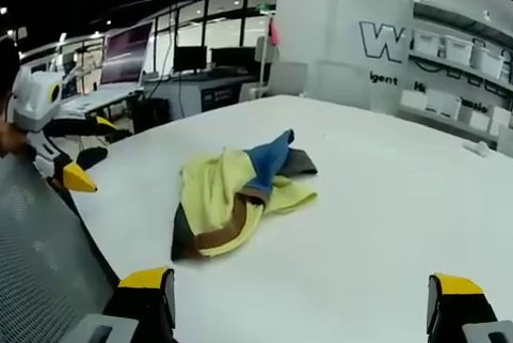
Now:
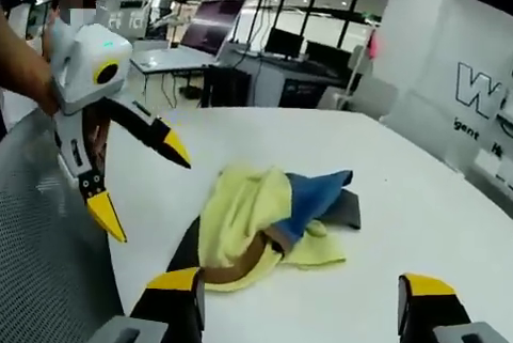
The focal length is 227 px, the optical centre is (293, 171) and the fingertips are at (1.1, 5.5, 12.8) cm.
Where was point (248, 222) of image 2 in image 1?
[223, 191]
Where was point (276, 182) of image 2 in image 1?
[233, 155]
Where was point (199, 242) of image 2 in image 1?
[189, 222]
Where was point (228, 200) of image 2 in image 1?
[199, 183]
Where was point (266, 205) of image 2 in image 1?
[232, 174]
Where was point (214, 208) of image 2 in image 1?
[190, 193]
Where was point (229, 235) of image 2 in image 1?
[213, 206]
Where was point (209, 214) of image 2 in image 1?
[188, 198]
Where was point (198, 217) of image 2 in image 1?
[180, 204]
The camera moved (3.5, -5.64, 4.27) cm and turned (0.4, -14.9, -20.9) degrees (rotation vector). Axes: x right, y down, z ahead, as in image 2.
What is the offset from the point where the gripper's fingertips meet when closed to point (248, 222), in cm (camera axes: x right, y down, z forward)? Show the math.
Match in image 1: (223, 191)
Lens distortion: small
Without the rotation = (223, 191) rotated by (-0.4, 14.9, 20.9) degrees = (280, 177)
Parallax in y = 177 - 222 = -45 px
Pixels from centre = 177 - 171 = 6 px
Depth = (focal length * move down - pixels from centre * move ahead) / parallax = (227 * (-5.64) - 6 * 4.27) / (-45) = (-1280.28 - 25.62) / (-45) = -1305.9 / (-45) = 29.0 cm
Right of the camera ~ -6.1 cm
Down from the camera ~ 6.7 cm
Offset = (right, down, depth) - fingertips = (-6.1, 6.7, 29.0) - (1.1, 5.5, 12.8) = (-7.2, 1.2, 16.2) cm
Would closing now pinch that exact spot? no
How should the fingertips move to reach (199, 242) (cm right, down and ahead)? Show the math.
Match in image 1: (189, 222)
Lens distortion: too large to triangulate
Depth ~ 24.7 cm
Right of the camera ~ -11.3 cm
Down from the camera ~ 8.5 cm
Offset = (right, down, depth) - fingertips = (-11.3, 8.5, 24.7) - (1.1, 5.5, 12.8) = (-12.4, 3.0, 11.9) cm
Would closing now pinch that exact spot? no
